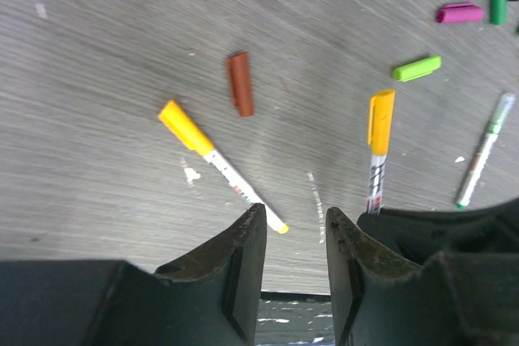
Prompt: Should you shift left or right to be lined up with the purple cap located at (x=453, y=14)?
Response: right

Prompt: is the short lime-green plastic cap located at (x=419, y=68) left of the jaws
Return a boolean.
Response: false

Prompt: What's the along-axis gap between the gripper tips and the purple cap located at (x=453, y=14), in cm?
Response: 17.9 centimetres

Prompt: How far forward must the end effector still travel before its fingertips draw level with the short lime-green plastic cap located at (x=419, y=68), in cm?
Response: 15.3 centimetres

